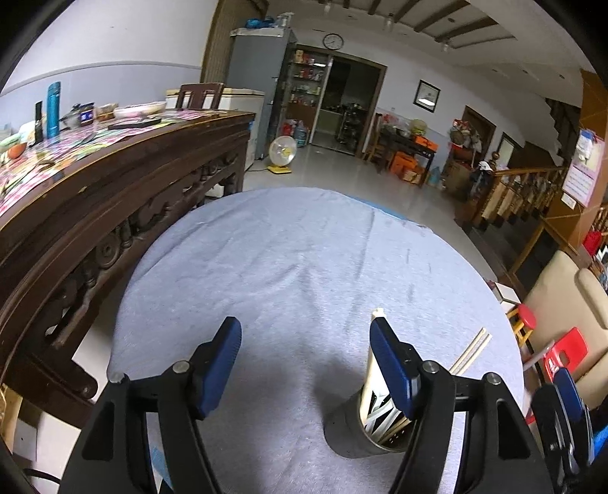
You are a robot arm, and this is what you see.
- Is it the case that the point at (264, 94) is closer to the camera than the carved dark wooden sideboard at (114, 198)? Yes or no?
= No.
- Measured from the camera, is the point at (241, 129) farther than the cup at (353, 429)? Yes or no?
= Yes.
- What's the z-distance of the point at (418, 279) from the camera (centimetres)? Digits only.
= 46.5
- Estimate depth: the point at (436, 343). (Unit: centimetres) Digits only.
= 33.6
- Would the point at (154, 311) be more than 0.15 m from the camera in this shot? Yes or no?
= Yes.
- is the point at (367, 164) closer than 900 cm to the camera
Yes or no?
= Yes.
